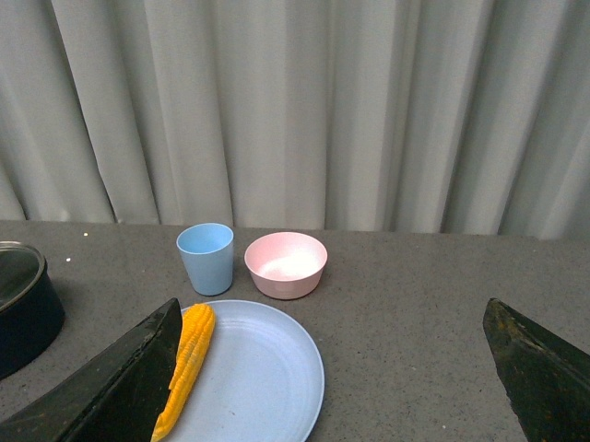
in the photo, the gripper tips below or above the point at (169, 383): Above.
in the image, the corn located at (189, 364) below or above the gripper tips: Below.
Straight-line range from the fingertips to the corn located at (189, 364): 12.7 inches.
